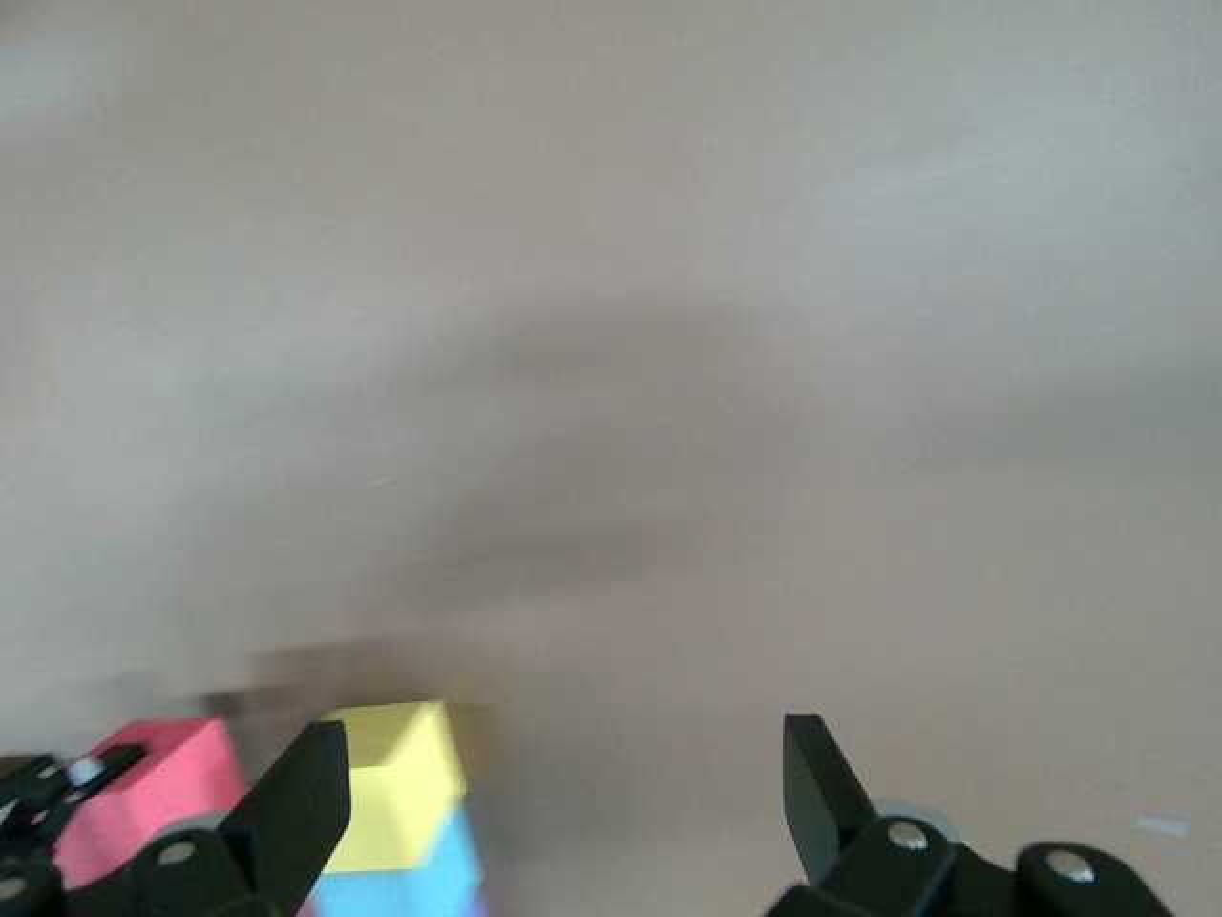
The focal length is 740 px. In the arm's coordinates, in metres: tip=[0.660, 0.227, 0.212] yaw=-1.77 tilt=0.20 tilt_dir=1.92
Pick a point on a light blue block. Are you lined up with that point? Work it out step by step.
Light blue block: pixel (443, 887)
Going straight down, the gripper lands at: (662, 488)
Error right in the image ~ -0.119 m
Error up in the image ~ -0.225 m
Image right, in the arm's axes = (cos(yaw), sin(yaw)) = (cos(-1.77), sin(-1.77)) = (-0.198, -0.980)
Image up, in the arm's axes = (-sin(yaw), cos(yaw)) = (0.980, -0.198)
Move = error right * image right + error up * image up = -0.119 * (-0.198, -0.980) + (-0.225) * (0.980, -0.198) = (-0.197, 0.161) m
Goal = tip + move = (0.660, 0.227) + (-0.197, 0.161) = (0.463, 0.388) m
Distance to move = sqrt((-0.197)**2 + 0.161**2) = 0.254 m
Lined up (within 0.02 m)? 0.254 >= 0.02, so no
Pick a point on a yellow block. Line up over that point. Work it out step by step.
Yellow block: pixel (405, 772)
Going straight down, the gripper lands at: (662, 488)
Error right in the image ~ -0.129 m
Error up in the image ~ -0.144 m
Image right, in the arm's axes = (cos(yaw), sin(yaw)) = (cos(-1.77), sin(-1.77)) = (-0.198, -0.980)
Image up, in the arm's axes = (-sin(yaw), cos(yaw)) = (0.980, -0.198)
Move = error right * image right + error up * image up = -0.129 * (-0.198, -0.980) + (-0.144) * (0.980, -0.198) = (-0.116, 0.155) m
Goal = tip + move = (0.660, 0.227) + (-0.116, 0.155) = (0.544, 0.382) m
Distance to move = sqrt((-0.116)**2 + 0.155**2) = 0.194 m
Lined up before moving (within 0.02 m)? 0.194 >= 0.02, so no
